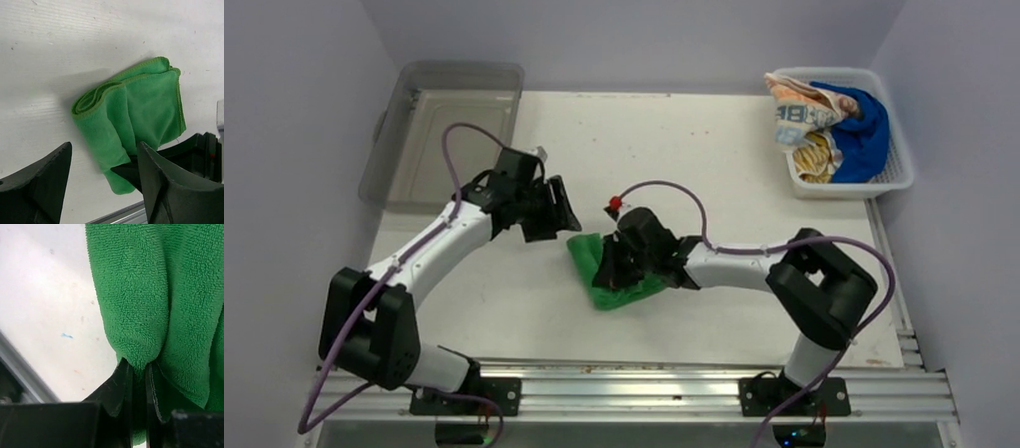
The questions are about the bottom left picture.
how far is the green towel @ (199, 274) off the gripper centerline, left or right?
Right: 28 mm.
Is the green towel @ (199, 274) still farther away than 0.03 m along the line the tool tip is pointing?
Nope.
